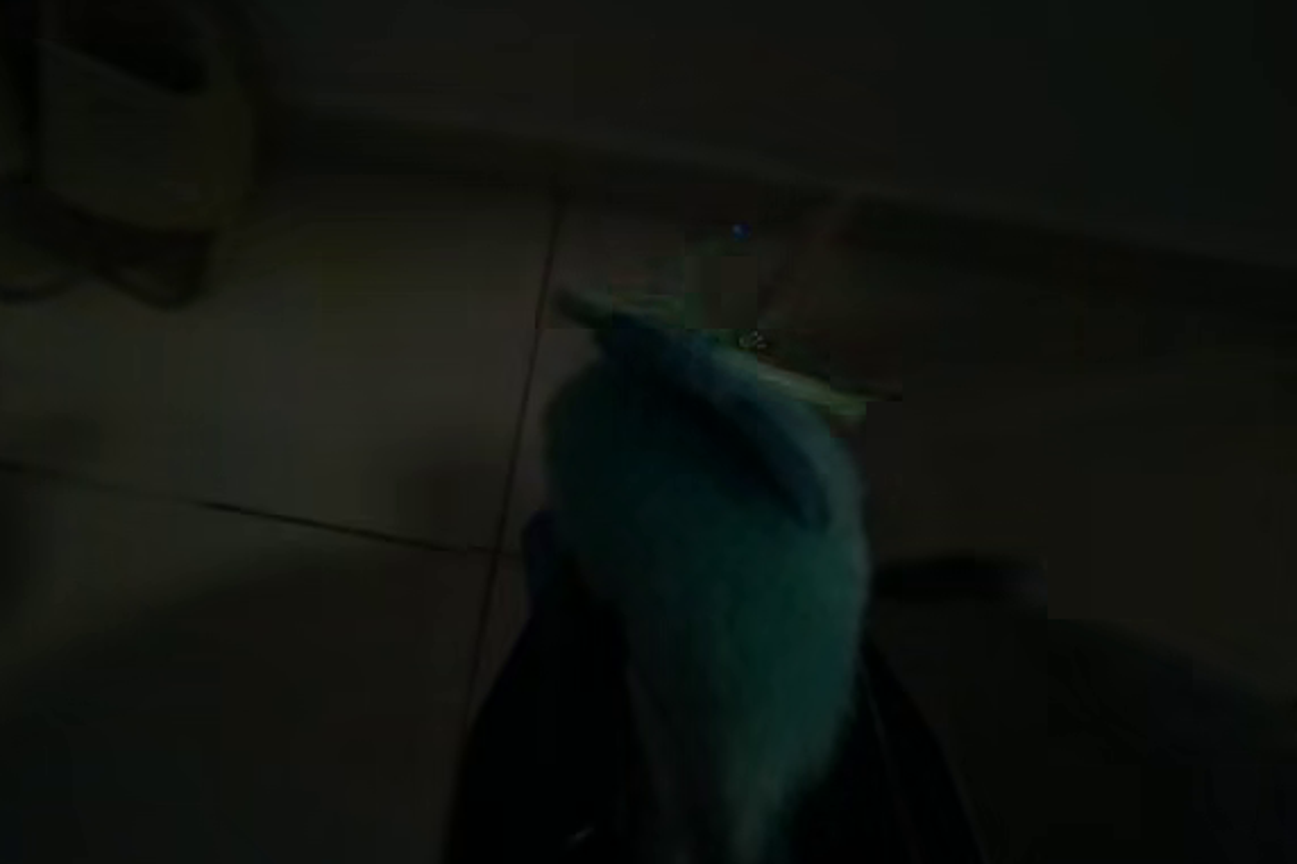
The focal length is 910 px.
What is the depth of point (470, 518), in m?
0.643
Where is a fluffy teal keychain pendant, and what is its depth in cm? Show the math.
Location: (706, 488)
Edges: (602, 601), (862, 529)
Span in pixels = sqrt((862 - 602)^2 + (601 - 529)^2) = 270 px
Actual span ≈ 2.2 cm
Depth = focal length * actual span / span in pixels = 910 * 2.2 / 270 = 7.4 cm
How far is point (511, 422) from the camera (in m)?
0.649
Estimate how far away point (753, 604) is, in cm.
7.0
